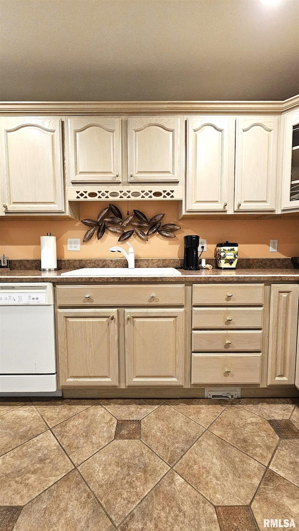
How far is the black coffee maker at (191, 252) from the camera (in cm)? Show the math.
Edges: (191, 235), (191, 270)
Physical size ~ 29.4 cm
Size in pixels = 270 - 235 = 35 px
Focal length ~ 240 px
Depth = focal length * physical size / size in pixels = 240 * 29.4 / 35 = 201.6 cm
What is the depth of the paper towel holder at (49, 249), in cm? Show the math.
Edges: (48, 232), (49, 270)
Physical size ~ 33.3 cm
Size in pixels = sqrt((49 - 48)**2 + (270 - 232)**2) = 38 px
Depth = focal length * physical size / size in pixels = 240 * 33.3 / 38 = 210.3 cm
